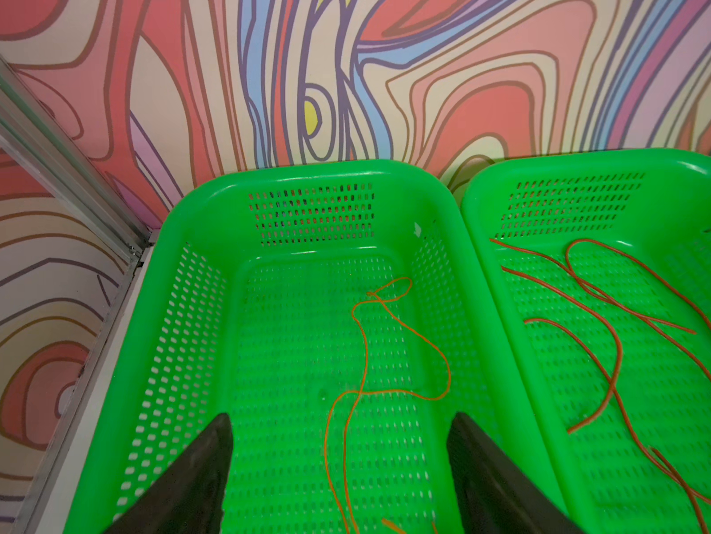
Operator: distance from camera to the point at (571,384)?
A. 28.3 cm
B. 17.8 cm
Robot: A. 28.3 cm
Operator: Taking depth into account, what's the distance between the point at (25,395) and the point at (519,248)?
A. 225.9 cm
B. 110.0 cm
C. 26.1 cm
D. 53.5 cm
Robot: D. 53.5 cm
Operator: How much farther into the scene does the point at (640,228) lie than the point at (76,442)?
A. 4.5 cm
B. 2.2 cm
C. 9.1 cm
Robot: A. 4.5 cm
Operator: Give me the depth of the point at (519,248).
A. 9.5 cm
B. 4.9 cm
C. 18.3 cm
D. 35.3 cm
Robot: D. 35.3 cm
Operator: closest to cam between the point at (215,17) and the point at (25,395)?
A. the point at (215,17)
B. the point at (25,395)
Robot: A. the point at (215,17)
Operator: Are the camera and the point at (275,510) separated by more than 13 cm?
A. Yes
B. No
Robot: A. Yes
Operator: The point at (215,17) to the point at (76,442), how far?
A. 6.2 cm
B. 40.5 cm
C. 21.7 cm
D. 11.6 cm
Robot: B. 40.5 cm
